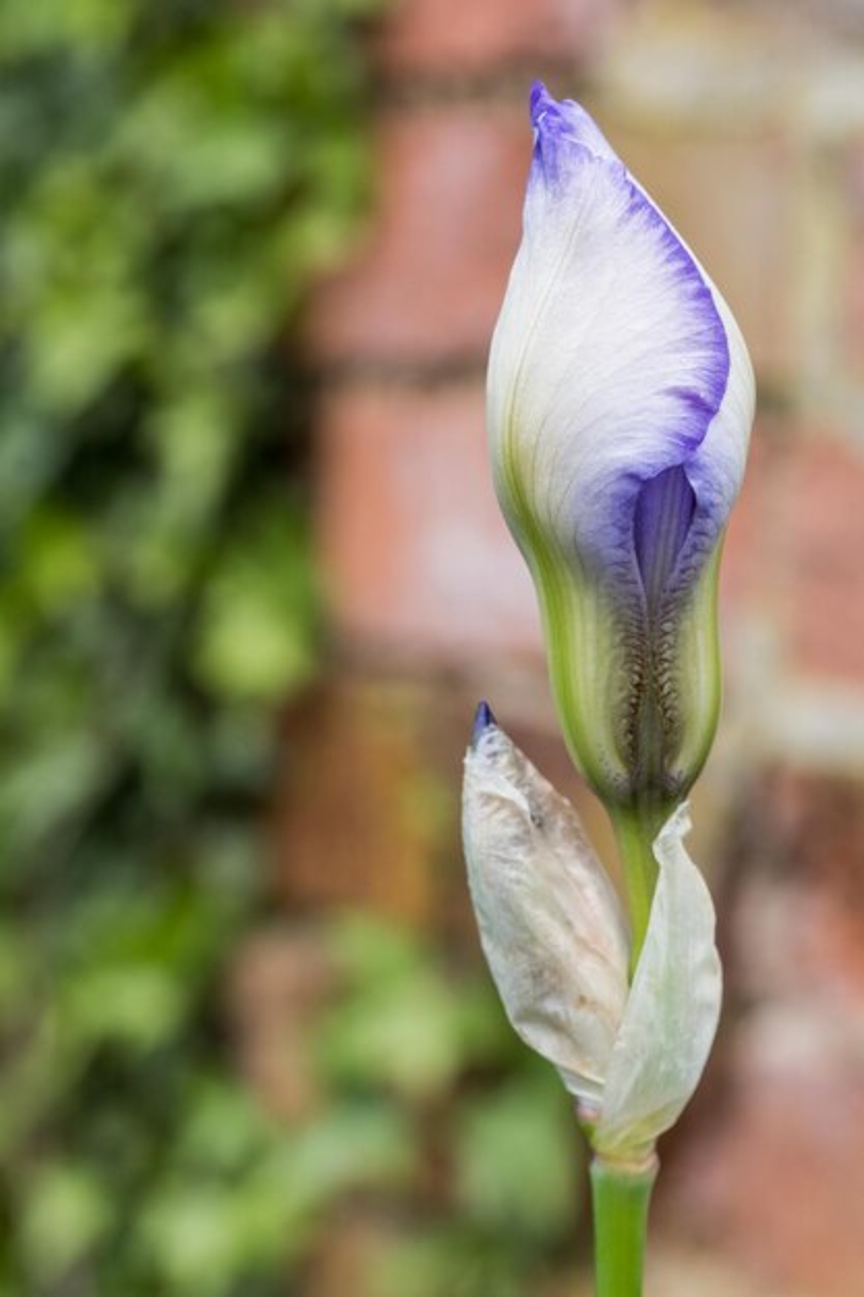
I'd like the distance from the camera to the beige bract located at [589, 949]. Give it in cm. A rough figure will do. Answer: 40 centimeters.
What distance is the iris flower bud located at [618, 458] from the camera at in cm? A rough figure will do. Answer: 37 centimeters.
What is the distance between the camera and pixel [622, 732] in cm? A rough figure will do. Answer: 39 centimeters.
quick q: pixel [574, 450] under 70 centimeters from the cam? Write 1 for yes and 0 for no. Answer: 1
How far away from the viewer does pixel [632, 537] sit in cm? A rough figure will do. Answer: 38 centimeters.
camera to pixel [535, 342] distance pls
Give it in cm. A rough figure will do. Answer: 37 centimeters.
What's the straight distance from the beige bract located at [589, 949] over to the iris flower bud located at [618, 458] in cm? A rough figure will do. Answer: 6 centimeters.
